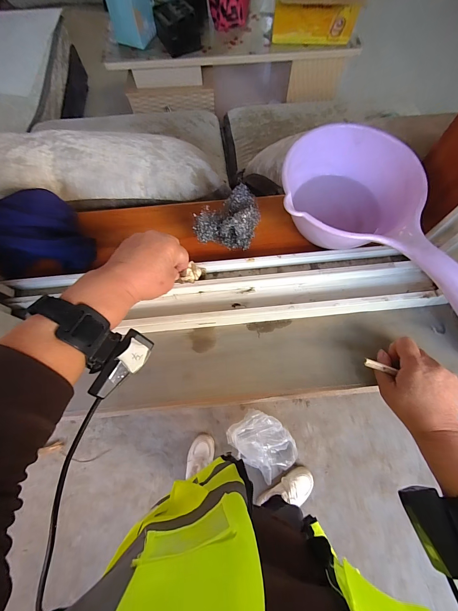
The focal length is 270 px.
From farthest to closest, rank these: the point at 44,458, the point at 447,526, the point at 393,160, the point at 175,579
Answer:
1. the point at 44,458
2. the point at 393,160
3. the point at 447,526
4. the point at 175,579

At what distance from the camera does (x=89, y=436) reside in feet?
3.684

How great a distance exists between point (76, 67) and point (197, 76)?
0.849 metres

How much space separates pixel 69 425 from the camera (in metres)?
1.142

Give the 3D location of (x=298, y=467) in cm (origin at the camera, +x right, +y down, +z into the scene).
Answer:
(27.9, 64.8, 108.8)

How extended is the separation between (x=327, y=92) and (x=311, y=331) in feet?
5.628

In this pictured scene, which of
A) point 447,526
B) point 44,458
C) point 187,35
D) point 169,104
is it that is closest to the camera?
point 447,526

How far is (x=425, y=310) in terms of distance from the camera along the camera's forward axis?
1.296ft

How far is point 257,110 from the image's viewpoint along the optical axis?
3.901 ft

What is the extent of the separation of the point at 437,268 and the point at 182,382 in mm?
330

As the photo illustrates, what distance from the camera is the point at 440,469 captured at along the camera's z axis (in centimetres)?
28.7

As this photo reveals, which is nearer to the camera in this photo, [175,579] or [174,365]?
[175,579]

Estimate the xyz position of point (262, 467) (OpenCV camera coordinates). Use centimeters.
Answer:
(12.7, 61.7, 104.1)

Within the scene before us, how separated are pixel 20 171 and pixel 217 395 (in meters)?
0.510

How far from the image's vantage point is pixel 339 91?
1.511m

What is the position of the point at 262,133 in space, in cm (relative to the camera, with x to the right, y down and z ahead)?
(13.9, -71.8, 114.1)

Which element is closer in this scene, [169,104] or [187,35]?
[187,35]

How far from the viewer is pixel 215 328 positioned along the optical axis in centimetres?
39.6

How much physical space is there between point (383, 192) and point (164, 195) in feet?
1.140

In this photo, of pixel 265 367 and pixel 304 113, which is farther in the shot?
pixel 304 113

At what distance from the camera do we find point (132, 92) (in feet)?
4.940

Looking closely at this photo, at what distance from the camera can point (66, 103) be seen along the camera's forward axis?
1.549 m

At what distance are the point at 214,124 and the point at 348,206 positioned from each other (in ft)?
3.452
